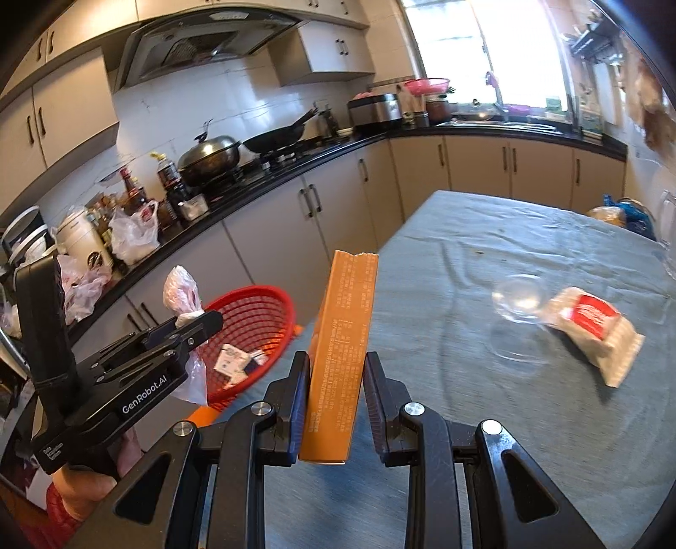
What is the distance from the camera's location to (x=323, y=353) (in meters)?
0.11

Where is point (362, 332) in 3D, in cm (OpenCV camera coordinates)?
(1.3, 1.8, 11.4)

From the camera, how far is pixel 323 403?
0.10 m

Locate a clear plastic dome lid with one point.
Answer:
(520, 304)

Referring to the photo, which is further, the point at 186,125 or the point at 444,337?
the point at 186,125

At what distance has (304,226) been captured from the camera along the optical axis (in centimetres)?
103.6

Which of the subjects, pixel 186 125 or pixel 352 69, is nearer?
pixel 186 125

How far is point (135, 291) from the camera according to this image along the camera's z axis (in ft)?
1.91

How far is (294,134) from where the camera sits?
1036 millimetres

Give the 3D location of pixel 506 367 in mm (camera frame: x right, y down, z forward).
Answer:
(157, 68, 188)

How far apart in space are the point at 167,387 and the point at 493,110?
6.535 feet

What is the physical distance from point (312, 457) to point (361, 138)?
1.45 m

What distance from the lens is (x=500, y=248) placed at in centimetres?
31.6

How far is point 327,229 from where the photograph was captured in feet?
3.76

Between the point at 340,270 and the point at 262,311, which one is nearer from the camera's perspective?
the point at 340,270

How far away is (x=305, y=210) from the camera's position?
39.97 inches

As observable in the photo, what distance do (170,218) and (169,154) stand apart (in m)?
0.41

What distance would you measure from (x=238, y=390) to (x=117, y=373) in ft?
0.49

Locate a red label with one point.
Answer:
(591,330)
